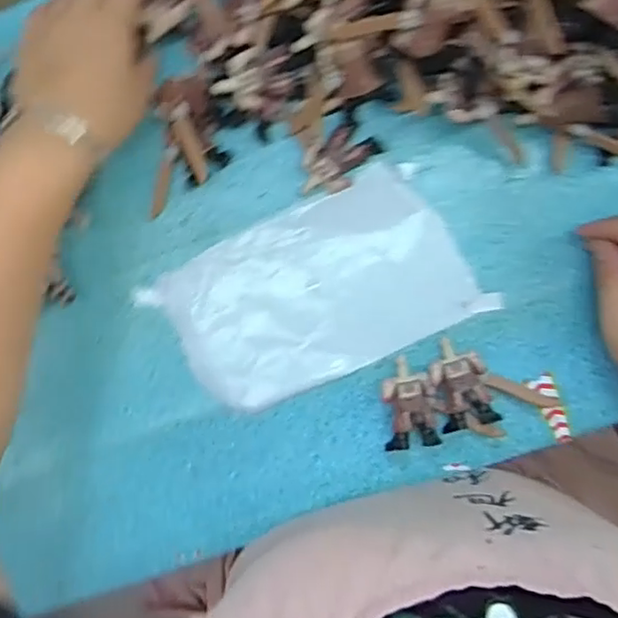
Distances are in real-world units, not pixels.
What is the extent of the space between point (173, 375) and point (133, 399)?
0.112 feet

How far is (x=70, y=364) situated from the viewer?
434mm

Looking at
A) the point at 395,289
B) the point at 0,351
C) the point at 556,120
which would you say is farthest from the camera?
the point at 395,289

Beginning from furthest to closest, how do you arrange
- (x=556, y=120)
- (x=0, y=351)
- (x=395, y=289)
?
1. (x=395, y=289)
2. (x=556, y=120)
3. (x=0, y=351)

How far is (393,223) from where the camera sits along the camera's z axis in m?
0.434

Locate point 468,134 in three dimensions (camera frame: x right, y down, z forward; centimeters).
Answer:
(10.4, -11.9, 42.9)

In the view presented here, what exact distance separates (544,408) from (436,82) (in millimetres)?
225

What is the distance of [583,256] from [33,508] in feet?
1.365

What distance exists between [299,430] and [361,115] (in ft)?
0.721

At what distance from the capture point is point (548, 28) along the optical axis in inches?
14.28

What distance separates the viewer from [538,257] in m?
0.440

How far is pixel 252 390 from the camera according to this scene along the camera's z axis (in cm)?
43.8

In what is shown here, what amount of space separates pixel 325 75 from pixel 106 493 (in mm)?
325

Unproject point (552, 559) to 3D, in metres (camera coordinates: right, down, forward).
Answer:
(0.103, 0.108, 0.297)

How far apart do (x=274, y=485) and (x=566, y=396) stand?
0.669ft

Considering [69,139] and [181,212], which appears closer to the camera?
[69,139]

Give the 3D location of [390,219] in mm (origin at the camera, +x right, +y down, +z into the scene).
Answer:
(52, -63, 433)

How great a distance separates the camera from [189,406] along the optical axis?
440 mm

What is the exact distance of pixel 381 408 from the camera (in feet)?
1.455

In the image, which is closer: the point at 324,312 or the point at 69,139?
the point at 69,139

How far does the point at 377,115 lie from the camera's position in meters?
0.422

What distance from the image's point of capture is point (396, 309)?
17.23 inches
